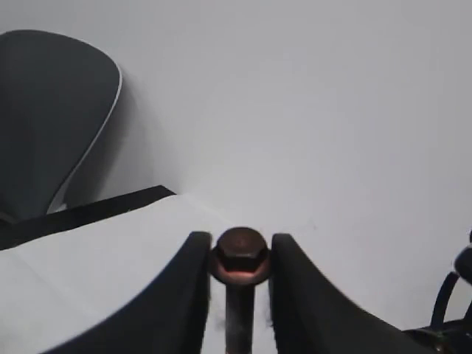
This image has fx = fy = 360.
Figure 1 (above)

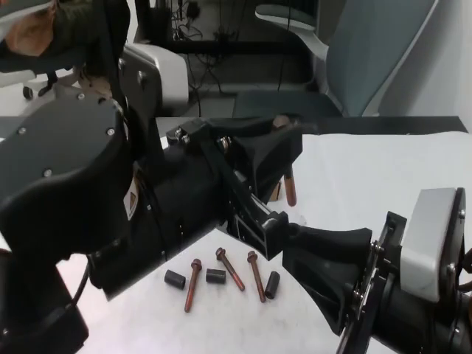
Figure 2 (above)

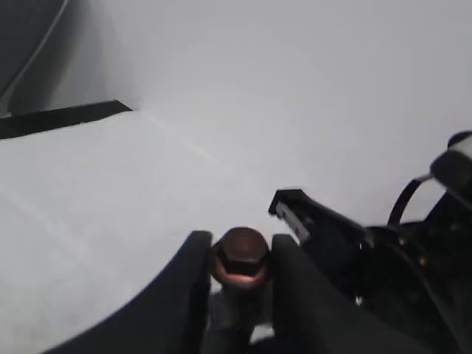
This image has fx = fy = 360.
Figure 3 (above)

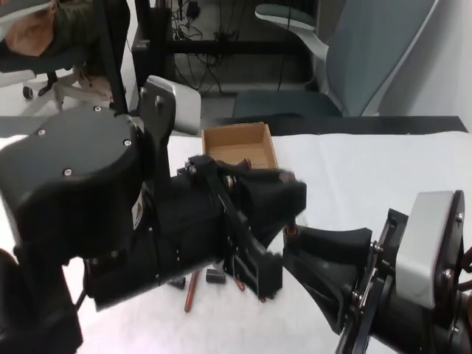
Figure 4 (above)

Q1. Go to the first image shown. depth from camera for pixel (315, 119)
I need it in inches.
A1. 25.4 inches

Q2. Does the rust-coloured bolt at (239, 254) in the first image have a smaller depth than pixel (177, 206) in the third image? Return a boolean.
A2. true

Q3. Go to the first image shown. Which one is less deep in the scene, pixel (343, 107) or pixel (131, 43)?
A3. pixel (343, 107)

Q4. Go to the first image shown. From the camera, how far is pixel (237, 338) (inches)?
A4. 4.6 inches

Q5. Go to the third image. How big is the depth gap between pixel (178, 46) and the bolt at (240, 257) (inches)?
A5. 24.0 inches

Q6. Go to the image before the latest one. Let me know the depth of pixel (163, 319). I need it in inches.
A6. 2.7 inches

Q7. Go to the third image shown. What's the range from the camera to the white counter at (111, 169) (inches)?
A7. 23.4 inches

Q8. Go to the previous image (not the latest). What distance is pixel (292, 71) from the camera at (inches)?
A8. 24.7 inches

